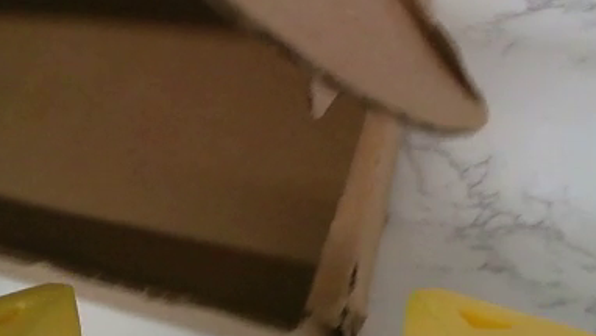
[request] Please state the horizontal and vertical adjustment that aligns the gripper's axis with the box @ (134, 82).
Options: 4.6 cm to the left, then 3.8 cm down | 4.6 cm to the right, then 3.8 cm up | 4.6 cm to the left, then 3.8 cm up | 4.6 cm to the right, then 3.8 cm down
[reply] 4.6 cm to the left, then 3.8 cm down
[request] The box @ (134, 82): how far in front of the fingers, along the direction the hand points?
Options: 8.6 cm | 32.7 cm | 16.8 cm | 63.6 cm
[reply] 16.8 cm
